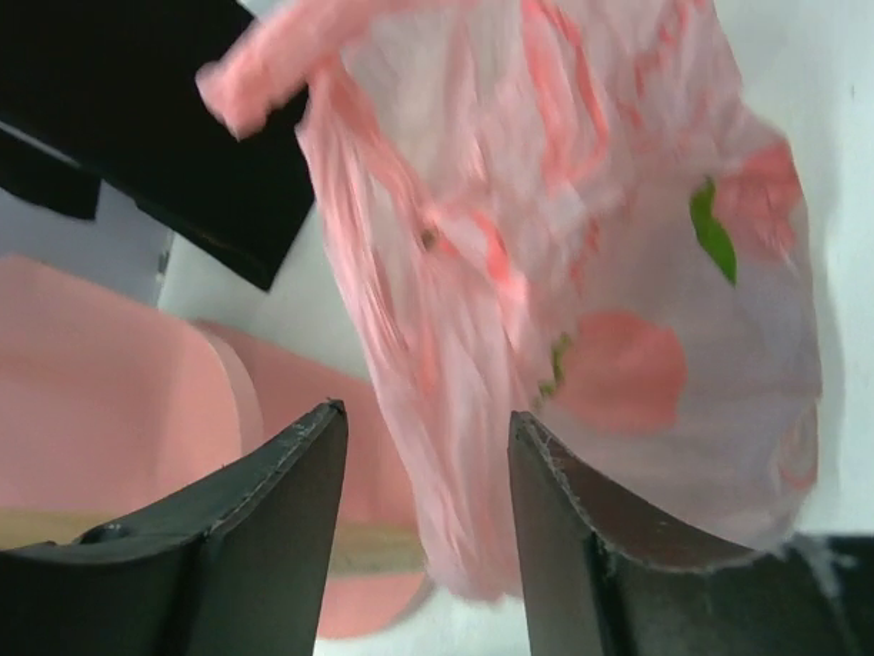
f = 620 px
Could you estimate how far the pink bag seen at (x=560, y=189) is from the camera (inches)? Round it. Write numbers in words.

Eight inches.

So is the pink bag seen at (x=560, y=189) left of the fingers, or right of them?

Right.

